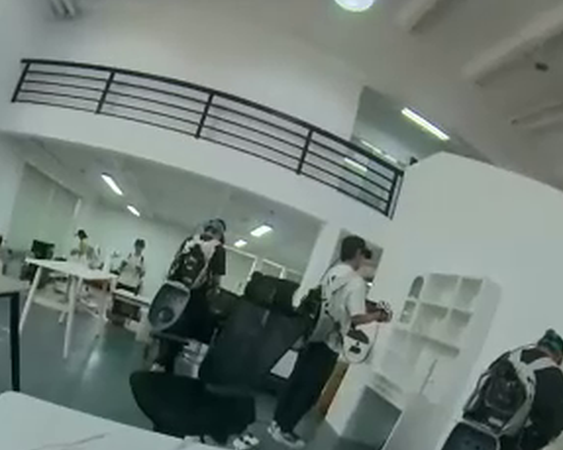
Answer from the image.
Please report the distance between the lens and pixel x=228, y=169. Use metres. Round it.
Close to 4.1 metres.
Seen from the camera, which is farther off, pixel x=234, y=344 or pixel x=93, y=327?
Farther: pixel x=93, y=327
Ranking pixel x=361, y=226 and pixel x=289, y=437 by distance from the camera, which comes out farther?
Pixel x=361, y=226 is the more distant one.
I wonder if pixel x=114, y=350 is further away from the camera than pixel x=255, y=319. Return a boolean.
true
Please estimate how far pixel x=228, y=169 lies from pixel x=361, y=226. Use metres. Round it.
Around 2.0 metres, point to point.
